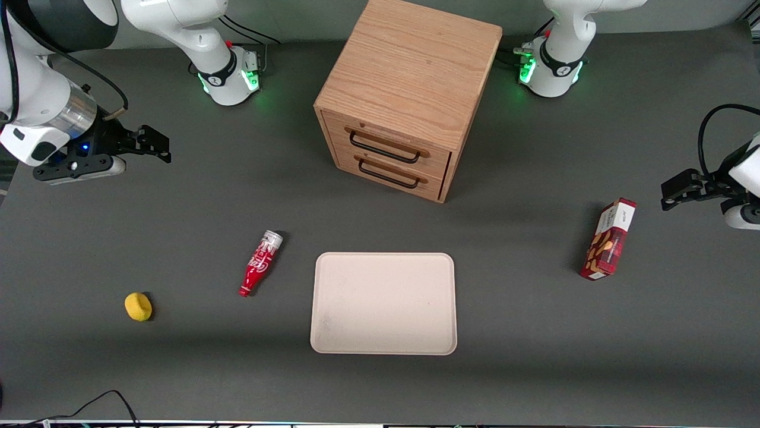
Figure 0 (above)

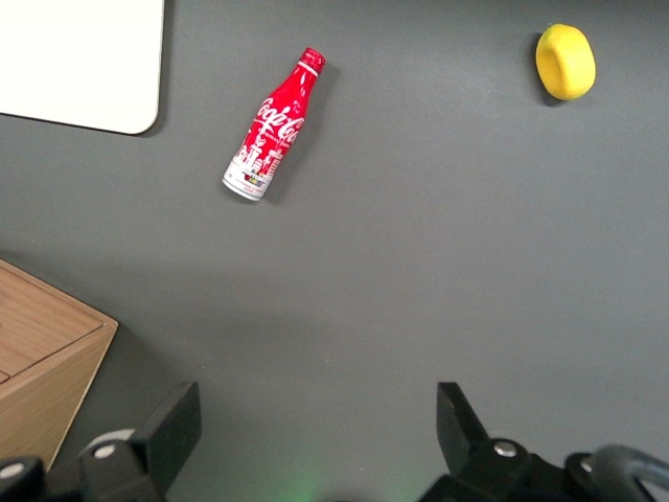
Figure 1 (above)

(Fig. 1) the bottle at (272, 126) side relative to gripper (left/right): left
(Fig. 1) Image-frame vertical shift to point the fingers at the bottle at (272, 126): up
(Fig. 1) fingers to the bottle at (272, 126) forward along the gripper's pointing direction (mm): 324
